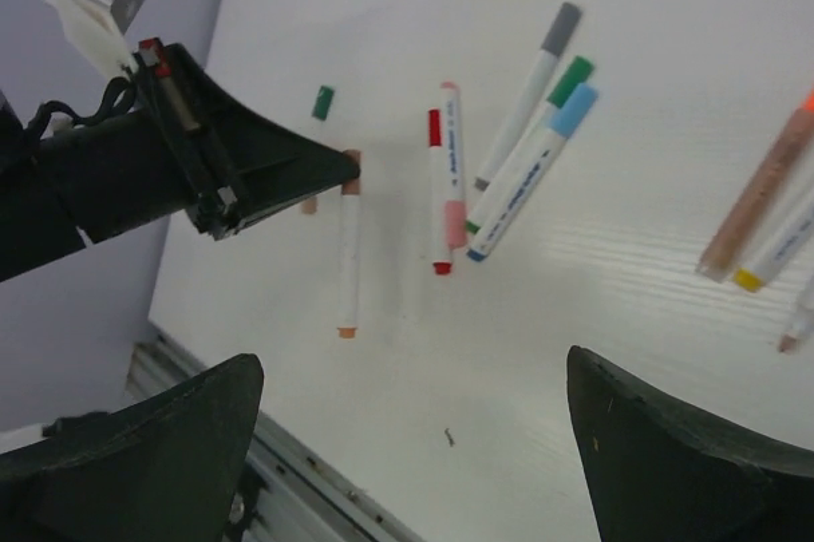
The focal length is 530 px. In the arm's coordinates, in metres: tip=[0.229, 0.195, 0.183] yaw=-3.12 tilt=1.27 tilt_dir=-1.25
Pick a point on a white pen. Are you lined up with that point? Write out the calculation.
White pen: pixel (566, 20)
Going straight down, the gripper lands at: (645, 394)
Gap right in the image ~ -0.012 m
Gap up in the image ~ 0.220 m
Image right, in the arm's axes = (cos(yaw), sin(yaw)) = (cos(-3.12), sin(-3.12)) = (-1.000, -0.022)
Image up, in the arm's axes = (-sin(yaw), cos(yaw)) = (0.022, -1.000)
Move = gap right * image right + gap up * image up = -0.012 * (-1.000, -0.022) + 0.220 * (0.022, -1.000) = (0.017, -0.220) m
Goal = tip + move = (0.229, 0.195) + (0.017, -0.220) = (0.246, -0.025) m
Distance to move = sqrt(0.017**2 + (-0.220)**2) = 0.221 m
Lined up (within 0.02 m)? 0.221 >= 0.02, so no
